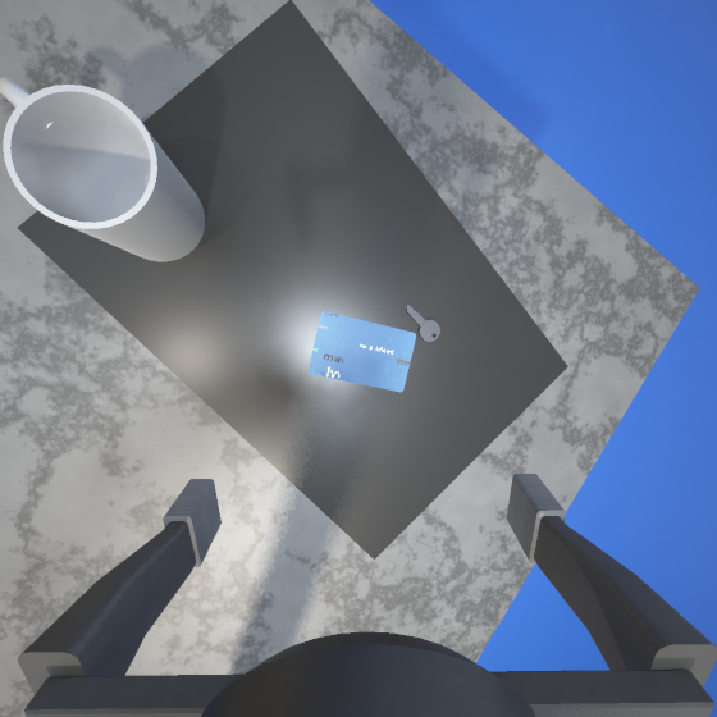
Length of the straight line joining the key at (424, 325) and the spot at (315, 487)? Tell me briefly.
About 17.0 cm, straight-line.
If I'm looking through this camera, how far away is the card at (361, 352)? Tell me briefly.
Roughly 29.8 cm from the viewpoint.
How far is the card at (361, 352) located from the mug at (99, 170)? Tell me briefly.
Around 21.9 cm.
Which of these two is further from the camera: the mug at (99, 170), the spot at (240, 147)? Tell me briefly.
I'd go with the spot at (240, 147).
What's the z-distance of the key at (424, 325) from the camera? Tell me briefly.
Around 30.3 cm.
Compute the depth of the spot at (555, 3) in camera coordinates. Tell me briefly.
I'd say 126.3 cm.
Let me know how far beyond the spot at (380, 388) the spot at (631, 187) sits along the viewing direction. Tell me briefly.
Close to 109.3 cm.
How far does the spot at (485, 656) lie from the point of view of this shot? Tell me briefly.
It's about 150.3 cm away.
